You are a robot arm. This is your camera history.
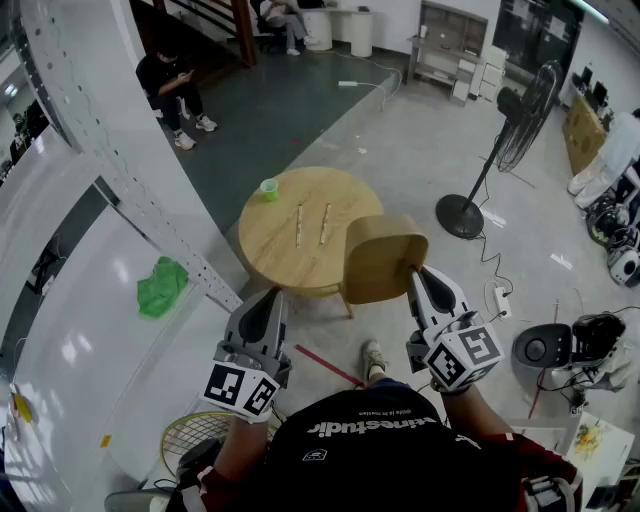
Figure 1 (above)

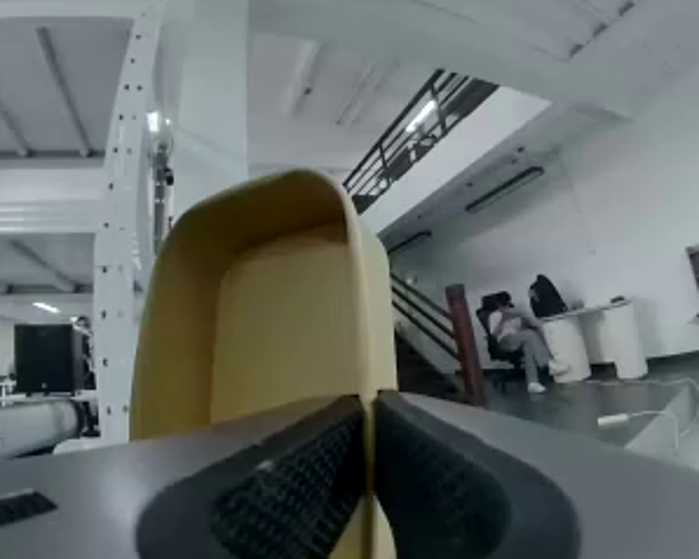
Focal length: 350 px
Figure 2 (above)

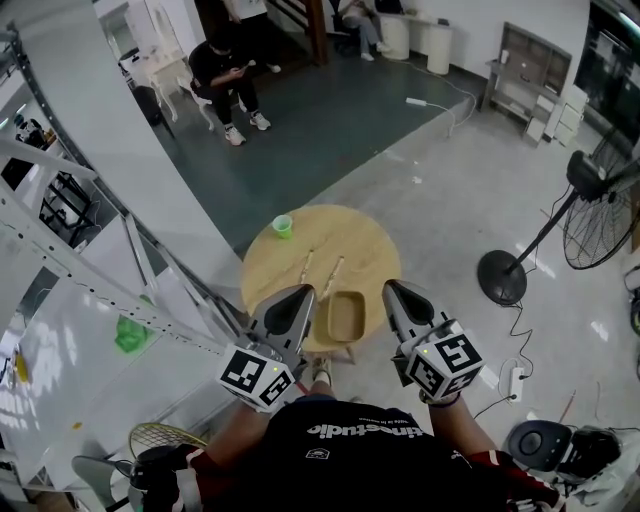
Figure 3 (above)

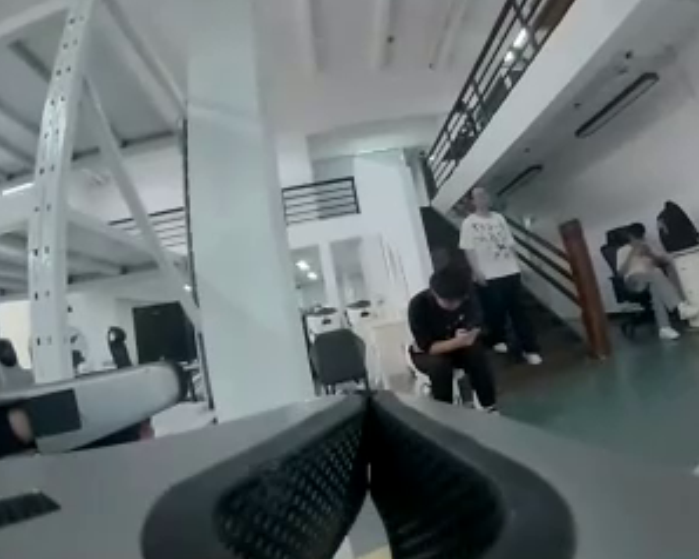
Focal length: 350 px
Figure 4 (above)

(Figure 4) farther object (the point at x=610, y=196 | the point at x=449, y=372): point at x=610, y=196
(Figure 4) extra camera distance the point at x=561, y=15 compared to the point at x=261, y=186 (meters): 1.55
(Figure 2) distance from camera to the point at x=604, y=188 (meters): 3.29
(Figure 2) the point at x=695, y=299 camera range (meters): 2.59
